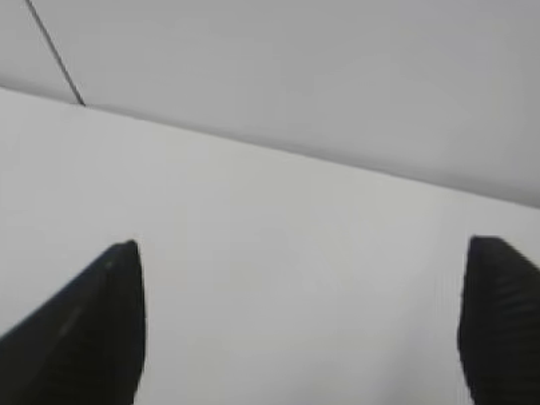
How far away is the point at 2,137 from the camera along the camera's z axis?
0.535 meters

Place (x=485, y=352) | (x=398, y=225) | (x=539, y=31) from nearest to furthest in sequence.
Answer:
(x=485, y=352)
(x=539, y=31)
(x=398, y=225)

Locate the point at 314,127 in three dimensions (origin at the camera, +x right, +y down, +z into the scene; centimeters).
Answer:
(3.1, -5.1, 44.8)

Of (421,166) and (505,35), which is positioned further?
(421,166)

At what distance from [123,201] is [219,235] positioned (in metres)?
0.081

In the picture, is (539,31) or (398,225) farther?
(398,225)

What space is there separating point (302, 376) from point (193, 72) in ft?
0.700

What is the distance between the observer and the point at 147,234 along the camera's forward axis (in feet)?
1.466

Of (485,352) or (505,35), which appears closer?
(485,352)

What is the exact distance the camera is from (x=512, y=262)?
0.104 meters

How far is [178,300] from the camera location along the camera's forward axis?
16.22 inches

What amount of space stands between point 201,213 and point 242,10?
5.57 inches

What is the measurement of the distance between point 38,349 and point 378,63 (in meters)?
0.320

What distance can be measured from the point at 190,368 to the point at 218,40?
0.198 metres

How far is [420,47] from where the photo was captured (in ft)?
1.160

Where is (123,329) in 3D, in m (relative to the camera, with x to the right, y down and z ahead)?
(-0.023, 0.020, 0.110)

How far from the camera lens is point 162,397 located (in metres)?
0.378

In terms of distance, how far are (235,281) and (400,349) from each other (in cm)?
10.8

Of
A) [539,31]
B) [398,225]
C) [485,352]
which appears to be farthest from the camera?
[398,225]

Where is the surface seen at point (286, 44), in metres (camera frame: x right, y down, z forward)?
(0.010, -0.096, 0.392)

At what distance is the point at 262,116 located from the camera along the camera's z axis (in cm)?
46.1

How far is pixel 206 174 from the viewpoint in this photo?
1.541 feet

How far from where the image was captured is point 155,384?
38.4cm
